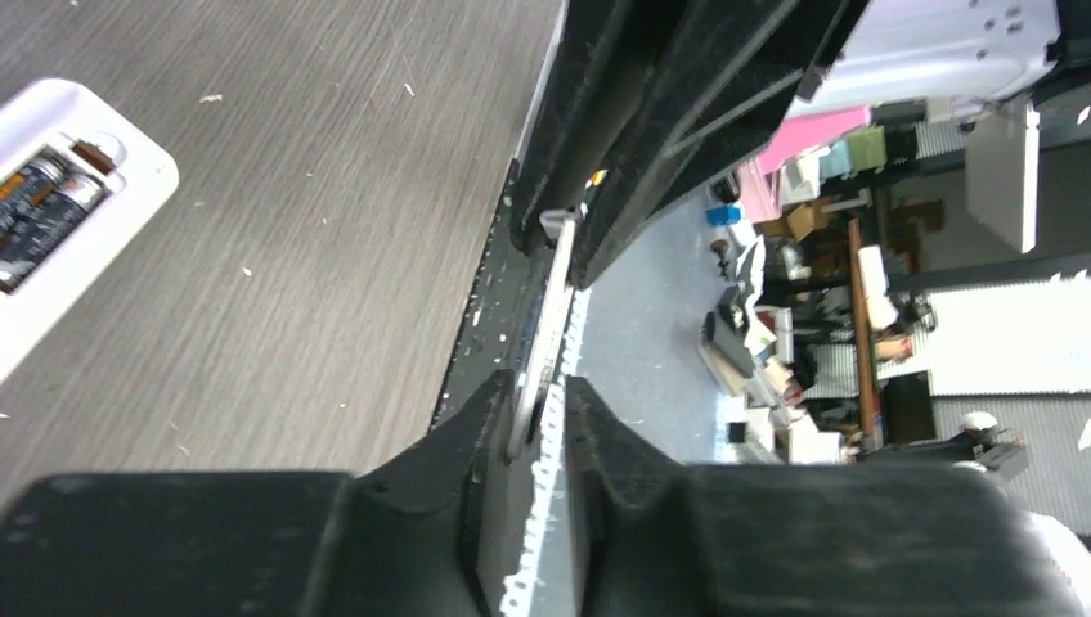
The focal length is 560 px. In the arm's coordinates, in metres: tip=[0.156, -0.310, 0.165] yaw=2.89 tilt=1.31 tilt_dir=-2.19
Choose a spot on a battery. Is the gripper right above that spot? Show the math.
Battery: pixel (43, 228)
Where the gripper would land: (249, 407)
Error right in the picture ≈ -0.083 m
Error up in the picture ≈ 0.049 m
Picture right, in the arm's axes = (cos(yaw), sin(yaw)) = (cos(2.89), sin(2.89)) = (-0.969, 0.249)
Picture up, in the arm's axes = (-sin(yaw), cos(yaw)) = (-0.249, -0.969)
Move = error right · picture right + error up · picture up = -0.083 · (-0.969, 0.249) + 0.049 · (-0.249, -0.969) = (0.068, -0.068) m
Target = tip + move = (0.156, -0.310) + (0.068, -0.068) = (0.224, -0.378) m
Distance to move = √(0.068² + (-0.068)²) = 0.096 m
Lined up (within 0.02 m)? 0.096 ≥ 0.02, so no
